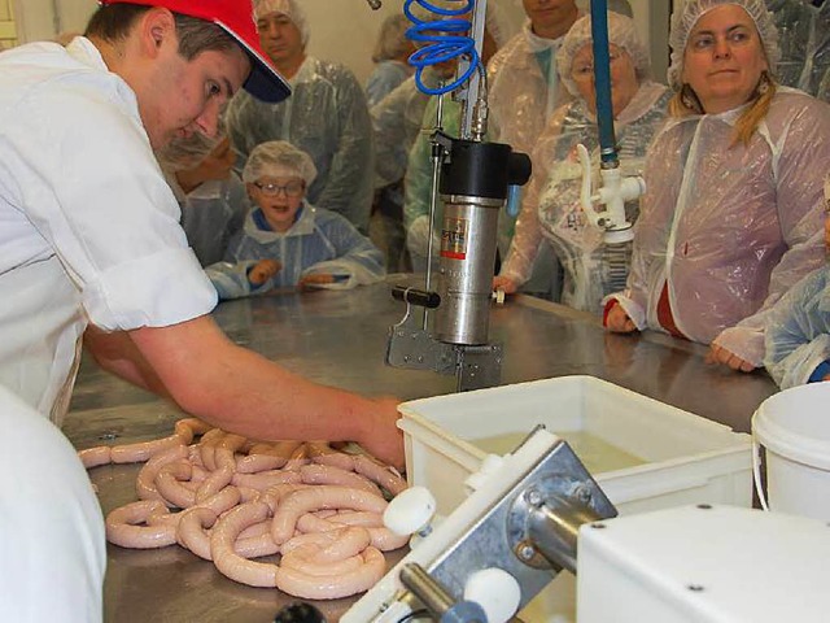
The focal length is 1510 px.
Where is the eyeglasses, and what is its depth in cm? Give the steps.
Position in the image: (282, 188)
Edges: (254, 184), (305, 188)
Apparent size = √((305 - 254)² + (188 - 184)²) = 51 px
Physical size ≈ 14.1 cm
Depth = focal length × physical size / apparent size = 1510 × 14.1 / 51 = 417.5 cm
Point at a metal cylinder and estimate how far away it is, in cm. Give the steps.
Position in the image: (467, 269)
Edges: (461, 343), (472, 197)
Apparent size = √((472 - 461)² + (343 - 197)²) = 146 px
Physical size ≈ 18.7 cm
Depth = focal length × physical size / apparent size = 1510 × 18.7 / 146 = 193.4 cm
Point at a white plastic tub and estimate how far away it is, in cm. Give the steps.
Position in the image: (594, 413)
Edges: (402, 423), (750, 460)
Apparent size = √((750 - 402)² + (460 - 423)²) = 350 px
Physical size ≈ 41.5 cm
Depth = focal length × physical size / apparent size = 1510 × 41.5 / 350 = 179.0 cm
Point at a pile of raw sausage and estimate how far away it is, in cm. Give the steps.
Position in the image: (258, 509)
Edges: (84, 465), (406, 540)
Apparent size = √((406 - 84)² + (540 - 465)²) = 331 px
Physical size ≈ 42.5 cm
Depth = focal length × physical size / apparent size = 1510 × 42.5 / 331 = 193.9 cm
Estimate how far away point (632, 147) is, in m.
3.388
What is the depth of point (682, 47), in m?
2.996
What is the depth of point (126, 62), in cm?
186.0
